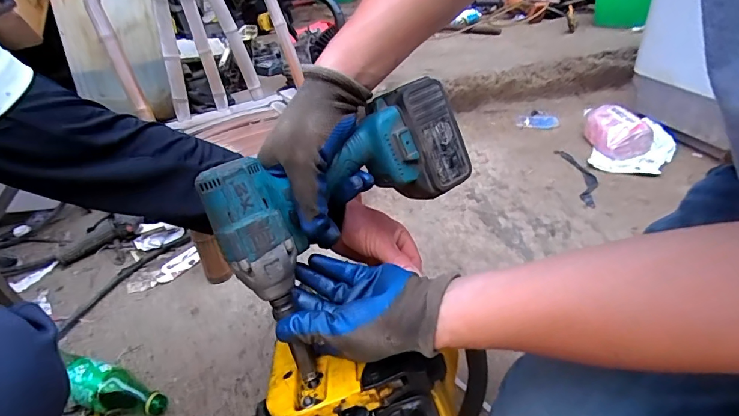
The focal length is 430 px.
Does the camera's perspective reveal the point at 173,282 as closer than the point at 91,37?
Yes

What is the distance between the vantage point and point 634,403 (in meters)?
0.301

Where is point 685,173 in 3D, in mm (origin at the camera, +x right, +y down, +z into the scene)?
(684, -75, 940)

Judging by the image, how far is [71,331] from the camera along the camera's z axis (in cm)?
76.2

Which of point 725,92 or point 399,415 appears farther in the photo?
point 399,415

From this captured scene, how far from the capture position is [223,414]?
61.6 centimetres

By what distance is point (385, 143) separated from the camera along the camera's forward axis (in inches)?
15.95

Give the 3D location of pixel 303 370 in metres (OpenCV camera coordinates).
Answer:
(-0.060, 0.149, 0.398)

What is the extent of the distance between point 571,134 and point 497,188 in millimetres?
336

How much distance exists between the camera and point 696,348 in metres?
0.235

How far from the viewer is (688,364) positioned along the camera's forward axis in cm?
24.1

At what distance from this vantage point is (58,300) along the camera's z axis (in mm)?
830

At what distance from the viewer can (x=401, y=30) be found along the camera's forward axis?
1.272ft

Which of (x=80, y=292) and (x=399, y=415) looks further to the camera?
(x=80, y=292)

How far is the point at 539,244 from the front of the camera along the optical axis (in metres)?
0.827

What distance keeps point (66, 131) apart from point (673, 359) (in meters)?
0.466

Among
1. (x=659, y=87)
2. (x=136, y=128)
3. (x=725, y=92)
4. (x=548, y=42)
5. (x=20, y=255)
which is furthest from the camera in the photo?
(x=548, y=42)

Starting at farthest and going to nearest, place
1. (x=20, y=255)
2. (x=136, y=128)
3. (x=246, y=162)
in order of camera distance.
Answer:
(x=20, y=255) → (x=136, y=128) → (x=246, y=162)

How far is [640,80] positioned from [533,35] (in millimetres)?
639

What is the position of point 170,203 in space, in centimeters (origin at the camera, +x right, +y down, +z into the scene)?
(-19.6, -0.4, 42.7)

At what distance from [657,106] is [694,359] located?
103.2 centimetres

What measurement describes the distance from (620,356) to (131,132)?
0.436m

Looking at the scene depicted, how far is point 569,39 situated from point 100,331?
1.618 m
